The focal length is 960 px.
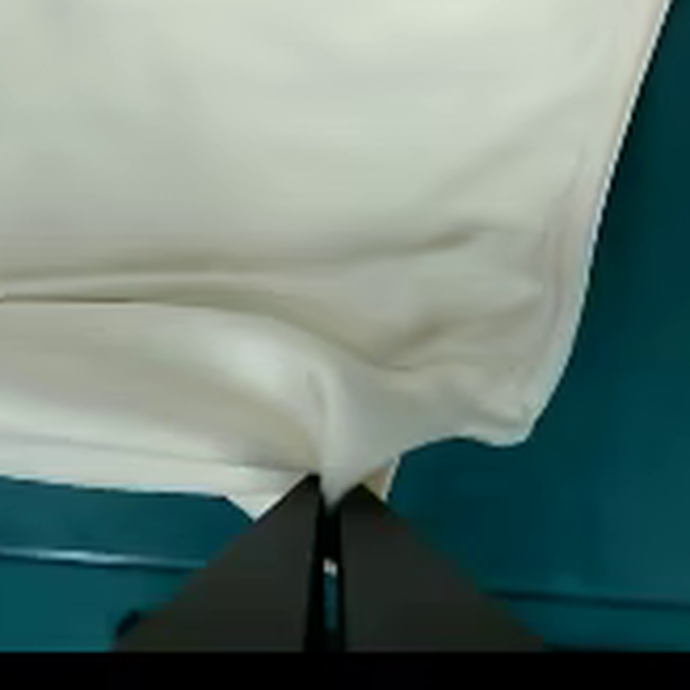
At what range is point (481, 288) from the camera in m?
0.26

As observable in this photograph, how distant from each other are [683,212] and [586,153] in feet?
0.11

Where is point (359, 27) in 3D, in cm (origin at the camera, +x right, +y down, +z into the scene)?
(0.4, -8.7, 26.6)

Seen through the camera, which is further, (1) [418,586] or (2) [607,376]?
(2) [607,376]

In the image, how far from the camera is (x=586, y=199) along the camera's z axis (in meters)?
0.27

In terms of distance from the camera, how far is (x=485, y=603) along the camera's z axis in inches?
4.59

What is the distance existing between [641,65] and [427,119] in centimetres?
5.7

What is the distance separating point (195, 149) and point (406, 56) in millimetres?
64

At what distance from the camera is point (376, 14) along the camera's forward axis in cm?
26.4

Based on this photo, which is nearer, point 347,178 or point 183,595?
point 183,595

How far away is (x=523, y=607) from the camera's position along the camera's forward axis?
32.4cm

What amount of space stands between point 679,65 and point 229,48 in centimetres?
12.2

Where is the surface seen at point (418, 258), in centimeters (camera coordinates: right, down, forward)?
(2.0, -2.4, 26.6)

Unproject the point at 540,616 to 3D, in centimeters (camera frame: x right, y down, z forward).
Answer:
(6.5, 9.0, 32.5)

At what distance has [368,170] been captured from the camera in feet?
0.89

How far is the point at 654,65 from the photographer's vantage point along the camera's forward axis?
268 mm

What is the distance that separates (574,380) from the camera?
296mm

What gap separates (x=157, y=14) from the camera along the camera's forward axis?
268mm

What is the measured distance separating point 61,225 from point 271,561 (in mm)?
177

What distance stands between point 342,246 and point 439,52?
0.192 ft
